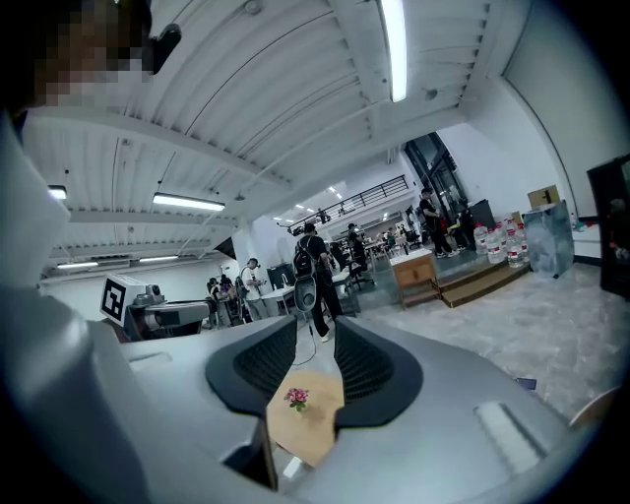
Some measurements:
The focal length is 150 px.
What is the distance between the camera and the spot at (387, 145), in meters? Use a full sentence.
The camera depth at the spot at (387, 145) is 2.16 meters.

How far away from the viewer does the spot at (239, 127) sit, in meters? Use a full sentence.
The image puts the spot at (239, 127) at a depth of 1.35 meters.

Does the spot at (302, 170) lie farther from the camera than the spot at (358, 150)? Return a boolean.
true

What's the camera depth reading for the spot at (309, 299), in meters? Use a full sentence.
The camera's distance to the spot at (309, 299) comes out to 1.89 meters.

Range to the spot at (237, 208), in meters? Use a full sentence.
From the viewpoint of this photo, the spot at (237, 208) is 3.23 meters away.

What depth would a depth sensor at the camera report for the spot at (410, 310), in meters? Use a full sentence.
The camera is separated from the spot at (410, 310) by 1.90 meters.

